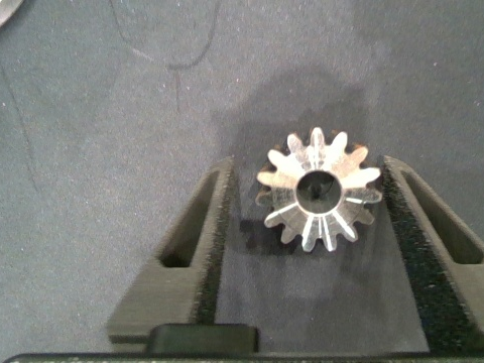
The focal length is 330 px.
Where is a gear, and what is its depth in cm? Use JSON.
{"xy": [318, 196], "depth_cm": 11.6}
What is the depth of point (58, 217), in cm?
14.3
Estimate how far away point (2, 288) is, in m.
0.15
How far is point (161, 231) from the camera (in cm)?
14.1
